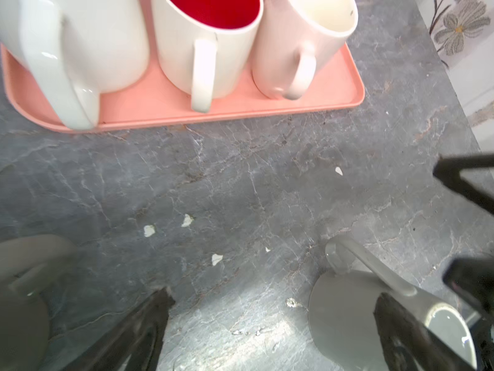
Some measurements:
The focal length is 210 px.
If the pink tray at (x=150, y=103) slid sideways at a constant speed, which way, left or right, would get it out of the photo later?
Right.
A person stands in front of the camera, facing it. Which of their hands, left or right, is nearer to the handle at (x=72, y=97)?
Right.
For someone being photographed and looking back at this camera, is the handle at (x=72, y=97) on their right or left?
Right.
